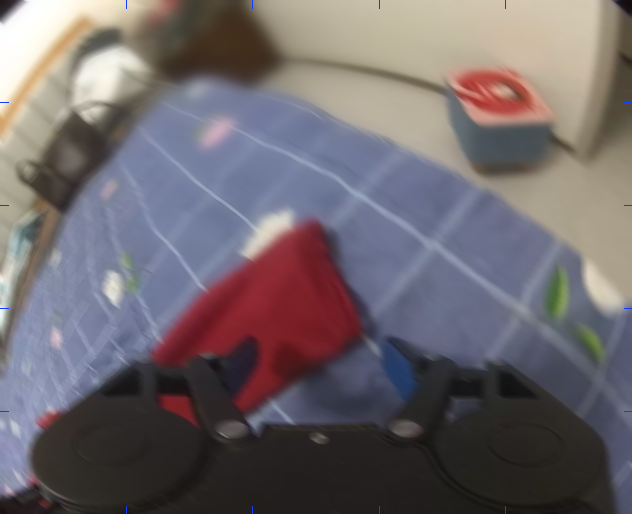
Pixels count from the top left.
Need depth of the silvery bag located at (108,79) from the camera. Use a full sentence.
The silvery bag located at (108,79) appears at a camera distance of 59.5cm.
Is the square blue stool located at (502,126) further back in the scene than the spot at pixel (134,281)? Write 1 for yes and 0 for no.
1
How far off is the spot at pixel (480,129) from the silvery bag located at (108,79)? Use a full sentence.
The silvery bag located at (108,79) and the spot at pixel (480,129) sit about 108.6cm from each other.
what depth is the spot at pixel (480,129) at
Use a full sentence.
The image puts the spot at pixel (480,129) at a depth of 57.1cm.
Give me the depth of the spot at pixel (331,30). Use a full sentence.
In this image, the depth of the spot at pixel (331,30) is roughly 96.2cm.
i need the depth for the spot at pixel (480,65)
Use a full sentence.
The distance from the camera to the spot at pixel (480,65) comes out to 66.6cm.
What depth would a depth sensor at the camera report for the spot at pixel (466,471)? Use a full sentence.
The z-distance from the camera to the spot at pixel (466,471) is 4.0cm.
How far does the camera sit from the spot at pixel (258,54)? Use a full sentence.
The camera sees the spot at pixel (258,54) at a depth of 127.0cm.
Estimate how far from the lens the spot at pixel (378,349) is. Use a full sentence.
The spot at pixel (378,349) has a depth from the camera of 15.3cm.
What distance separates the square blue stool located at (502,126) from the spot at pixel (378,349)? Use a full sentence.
The Euclidean distance from the square blue stool located at (502,126) to the spot at pixel (378,349) measures 68.4cm.
